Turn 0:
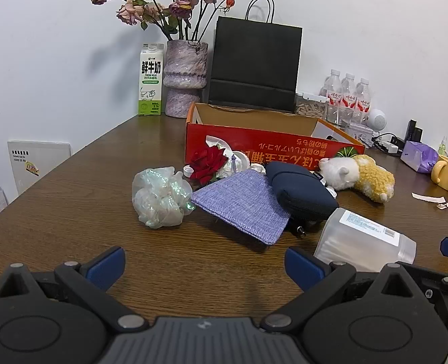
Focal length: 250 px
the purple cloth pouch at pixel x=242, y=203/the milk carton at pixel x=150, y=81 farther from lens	milk carton
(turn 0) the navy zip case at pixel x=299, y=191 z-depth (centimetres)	26
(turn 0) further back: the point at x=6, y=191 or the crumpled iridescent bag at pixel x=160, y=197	point at x=6, y=191
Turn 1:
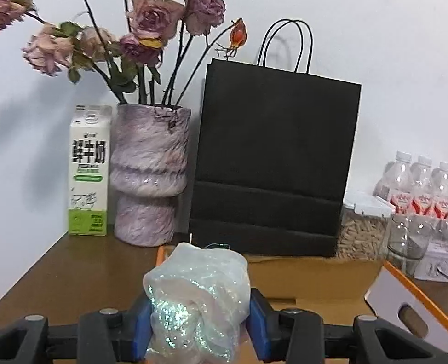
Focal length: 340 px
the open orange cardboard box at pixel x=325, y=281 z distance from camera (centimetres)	47
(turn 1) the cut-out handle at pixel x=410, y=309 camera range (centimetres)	39
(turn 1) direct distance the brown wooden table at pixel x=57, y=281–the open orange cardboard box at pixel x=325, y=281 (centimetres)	38
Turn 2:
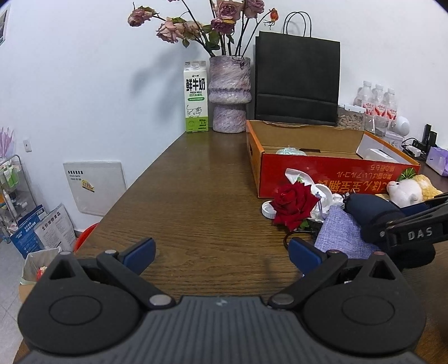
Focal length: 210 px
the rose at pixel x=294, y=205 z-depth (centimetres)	23
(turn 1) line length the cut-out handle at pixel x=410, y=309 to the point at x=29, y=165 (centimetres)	76
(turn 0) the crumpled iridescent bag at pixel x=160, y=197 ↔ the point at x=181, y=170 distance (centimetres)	17
